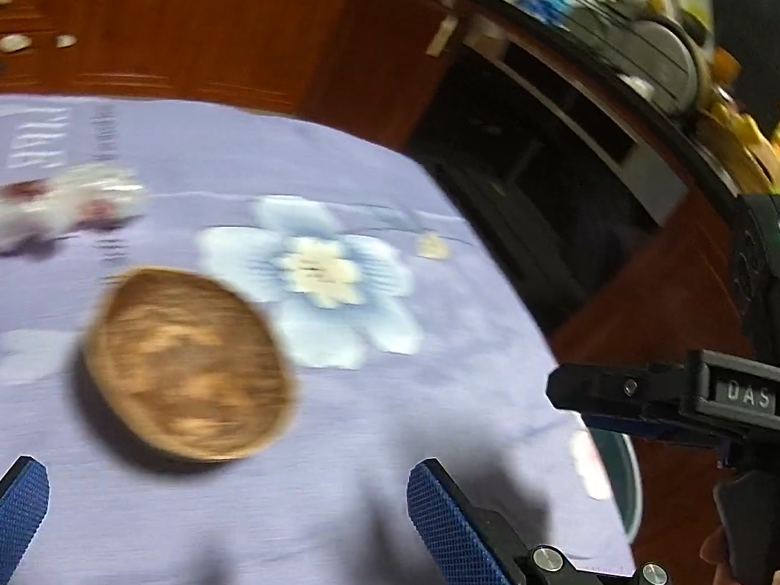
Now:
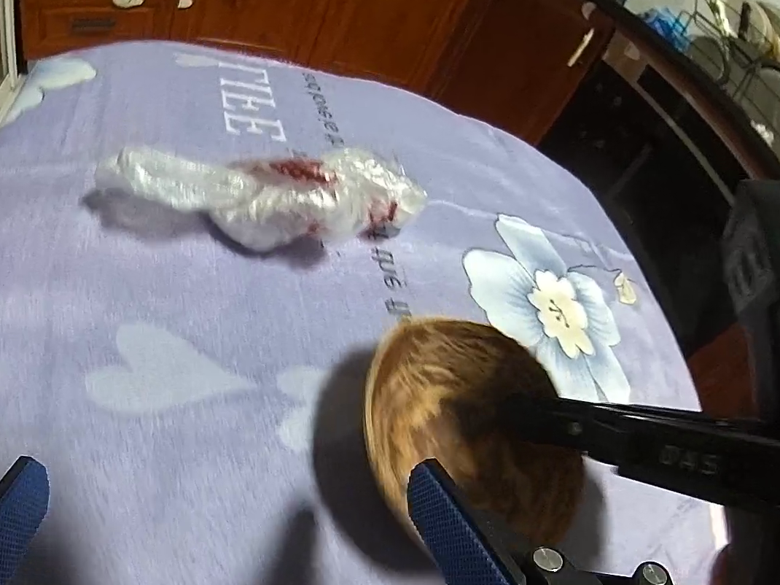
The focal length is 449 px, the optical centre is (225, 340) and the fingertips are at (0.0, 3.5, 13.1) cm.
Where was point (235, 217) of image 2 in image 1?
out of view
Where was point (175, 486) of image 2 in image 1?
out of view
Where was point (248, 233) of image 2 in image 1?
out of view
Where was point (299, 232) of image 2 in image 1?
[24, 234]
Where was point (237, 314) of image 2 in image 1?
out of view
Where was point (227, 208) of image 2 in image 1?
out of view
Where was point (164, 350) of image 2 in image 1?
out of view
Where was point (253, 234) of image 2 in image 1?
out of view
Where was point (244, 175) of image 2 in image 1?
out of view
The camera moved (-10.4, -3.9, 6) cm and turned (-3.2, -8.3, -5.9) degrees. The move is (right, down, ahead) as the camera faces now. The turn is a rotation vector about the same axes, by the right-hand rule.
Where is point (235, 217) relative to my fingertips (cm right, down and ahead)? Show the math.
Same point in image 1: out of view, so can't triangulate
Estimated depth ≈ 18.4 cm
Right of the camera ≈ 0.4 cm
Down from the camera ≈ -5.2 cm
From the fingertips = (right, down, depth) − fingertips = (0.4, -5.2, 18.4) − (0.0, 3.5, 13.1) = (0.4, -8.7, 5.3) cm
Between the fingers? no
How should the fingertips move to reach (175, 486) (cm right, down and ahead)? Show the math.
Same point in image 1: out of view, so can't triangulate
Estimated depth ≈ 14.2 cm
Right of the camera ≈ -1.6 cm
Down from the camera ≈ 4.8 cm
From the fingertips = (right, down, depth) − fingertips = (-1.6, 4.8, 14.2) − (0.0, 3.5, 13.1) = (-1.6, 1.3, 1.1) cm
Between the fingers? maybe
